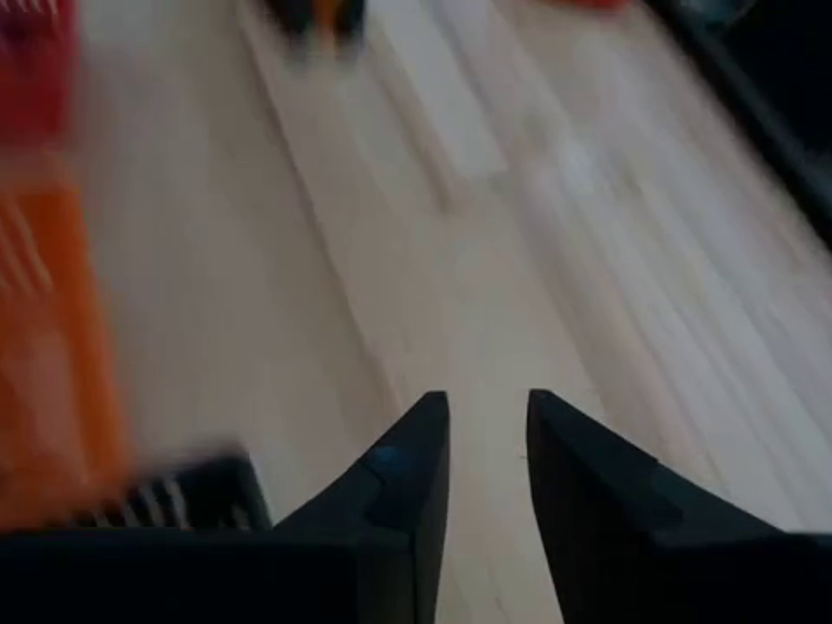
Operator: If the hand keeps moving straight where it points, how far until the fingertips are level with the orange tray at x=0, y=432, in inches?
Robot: 2.9 in
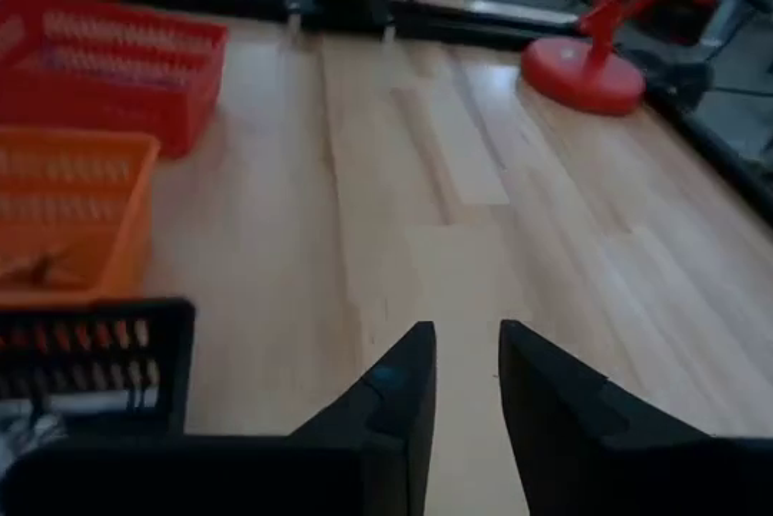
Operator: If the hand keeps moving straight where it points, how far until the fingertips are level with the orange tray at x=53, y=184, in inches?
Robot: 6.0 in
